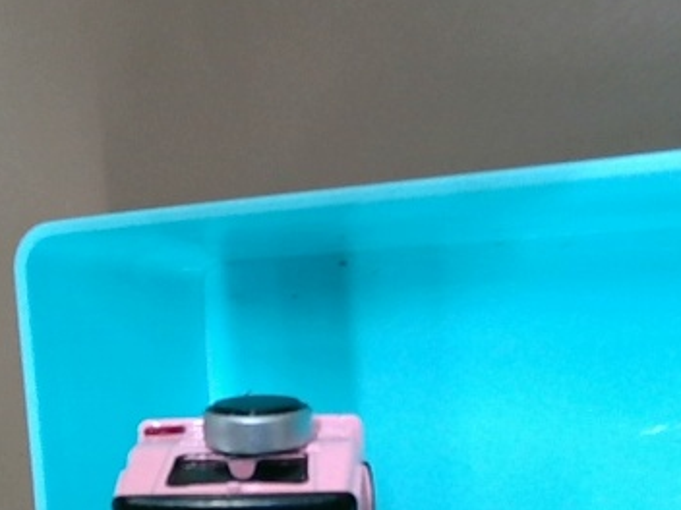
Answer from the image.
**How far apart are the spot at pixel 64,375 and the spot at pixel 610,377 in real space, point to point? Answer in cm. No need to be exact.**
19 cm.

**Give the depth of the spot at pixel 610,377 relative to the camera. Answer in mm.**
266 mm.

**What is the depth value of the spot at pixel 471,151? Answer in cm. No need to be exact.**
29 cm.

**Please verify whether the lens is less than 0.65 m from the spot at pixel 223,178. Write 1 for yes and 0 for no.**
1

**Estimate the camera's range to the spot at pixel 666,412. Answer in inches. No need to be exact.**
10 in.

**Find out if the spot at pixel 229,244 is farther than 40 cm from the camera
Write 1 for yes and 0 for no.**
0

